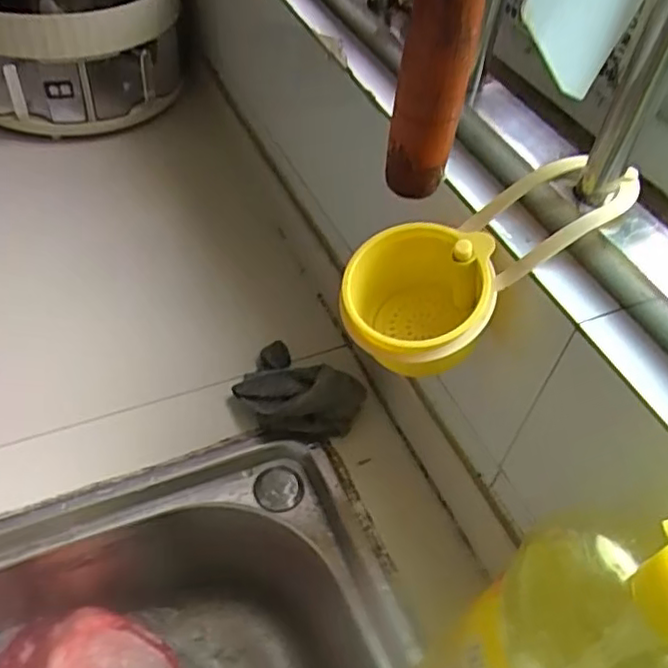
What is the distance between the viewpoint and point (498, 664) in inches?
12.43

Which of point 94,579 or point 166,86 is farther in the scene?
point 166,86

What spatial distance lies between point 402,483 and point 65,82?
0.549m

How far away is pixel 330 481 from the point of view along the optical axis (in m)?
0.517

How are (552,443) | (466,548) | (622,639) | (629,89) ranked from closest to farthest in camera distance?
(622,639)
(629,89)
(552,443)
(466,548)

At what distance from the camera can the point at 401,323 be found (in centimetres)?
43.5

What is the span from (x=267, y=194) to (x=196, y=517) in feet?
1.146

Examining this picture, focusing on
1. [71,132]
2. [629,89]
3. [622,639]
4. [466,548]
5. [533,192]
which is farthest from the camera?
[71,132]

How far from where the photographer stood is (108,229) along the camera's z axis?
88.6 centimetres

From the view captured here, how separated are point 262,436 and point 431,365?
0.197m

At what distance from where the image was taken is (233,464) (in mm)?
520

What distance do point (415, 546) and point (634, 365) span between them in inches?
9.26

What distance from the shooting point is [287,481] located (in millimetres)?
514

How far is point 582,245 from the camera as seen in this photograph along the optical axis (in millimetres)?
360

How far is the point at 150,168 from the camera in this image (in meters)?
0.803

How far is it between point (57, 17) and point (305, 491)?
525 millimetres

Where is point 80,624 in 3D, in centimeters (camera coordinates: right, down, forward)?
(-19.2, 22.0, 50.4)

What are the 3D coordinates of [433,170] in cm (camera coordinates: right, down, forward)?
(4.3, -7.1, 29.0)

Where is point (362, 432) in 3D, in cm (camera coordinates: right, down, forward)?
(2.3, 8.0, 53.8)

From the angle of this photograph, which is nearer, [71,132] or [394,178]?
[394,178]

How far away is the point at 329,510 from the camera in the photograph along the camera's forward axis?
50.8 cm

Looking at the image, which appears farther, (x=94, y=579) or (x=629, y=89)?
(x=94, y=579)

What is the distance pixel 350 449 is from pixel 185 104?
505 millimetres
